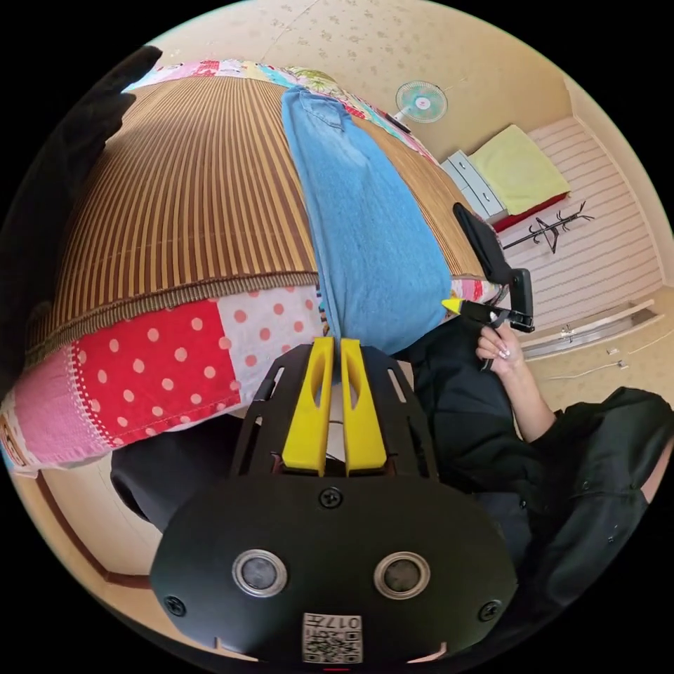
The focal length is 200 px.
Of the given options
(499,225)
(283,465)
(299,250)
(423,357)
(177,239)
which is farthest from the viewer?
(499,225)

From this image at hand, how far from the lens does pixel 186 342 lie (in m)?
0.126

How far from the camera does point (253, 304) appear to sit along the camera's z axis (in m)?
0.161

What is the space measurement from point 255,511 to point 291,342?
0.507ft

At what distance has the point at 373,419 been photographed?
0.076 meters

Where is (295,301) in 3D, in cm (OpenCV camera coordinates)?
(-4.2, -4.2, 18.6)

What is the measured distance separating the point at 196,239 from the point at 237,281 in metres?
0.059

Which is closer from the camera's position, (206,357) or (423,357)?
(206,357)

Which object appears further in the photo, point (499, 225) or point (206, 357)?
point (499, 225)

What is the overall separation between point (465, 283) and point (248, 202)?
0.539 m

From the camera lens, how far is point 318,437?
0.069 metres

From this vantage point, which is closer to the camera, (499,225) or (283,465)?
(283,465)

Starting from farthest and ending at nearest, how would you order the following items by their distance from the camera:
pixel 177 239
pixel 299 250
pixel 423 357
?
pixel 423 357
pixel 299 250
pixel 177 239

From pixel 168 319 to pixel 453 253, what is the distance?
0.608 metres

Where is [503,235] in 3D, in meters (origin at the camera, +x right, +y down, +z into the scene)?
(1.983, -1.329, 1.705)

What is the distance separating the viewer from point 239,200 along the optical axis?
0.165 m

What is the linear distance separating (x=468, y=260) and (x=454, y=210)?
1.070ft

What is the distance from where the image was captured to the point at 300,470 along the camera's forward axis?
0.060 m

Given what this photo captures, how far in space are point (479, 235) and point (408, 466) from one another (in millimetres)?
958

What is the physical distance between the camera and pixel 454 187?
89.0 centimetres

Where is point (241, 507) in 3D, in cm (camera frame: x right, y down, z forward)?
(-2.8, 4.6, 4.1)

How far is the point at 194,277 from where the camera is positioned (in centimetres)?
12.8

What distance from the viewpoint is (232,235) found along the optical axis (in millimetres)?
153
